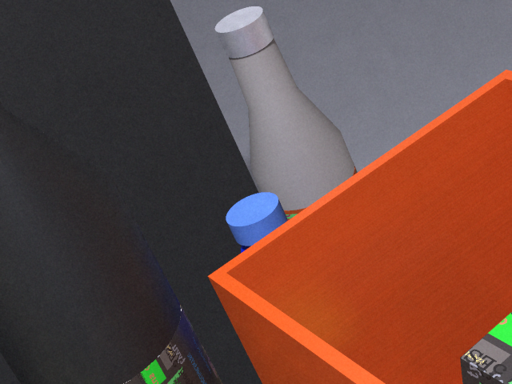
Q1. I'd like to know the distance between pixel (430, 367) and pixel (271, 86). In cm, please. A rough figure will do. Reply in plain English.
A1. I get 18 centimetres.

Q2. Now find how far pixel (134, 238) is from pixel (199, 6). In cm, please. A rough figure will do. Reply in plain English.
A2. About 357 centimetres.

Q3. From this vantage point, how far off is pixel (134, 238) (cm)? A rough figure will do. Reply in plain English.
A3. Somewhere near 54 centimetres.

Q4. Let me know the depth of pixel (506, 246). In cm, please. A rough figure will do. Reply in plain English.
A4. Maybe 64 centimetres.

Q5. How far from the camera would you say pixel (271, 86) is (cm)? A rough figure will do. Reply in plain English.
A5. I'd estimate 66 centimetres.

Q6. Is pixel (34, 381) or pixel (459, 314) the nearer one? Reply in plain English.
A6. The closer one is pixel (34, 381).

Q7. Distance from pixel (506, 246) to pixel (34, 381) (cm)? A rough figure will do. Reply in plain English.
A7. They're about 27 centimetres apart.

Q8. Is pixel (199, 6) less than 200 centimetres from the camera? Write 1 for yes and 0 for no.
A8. 0

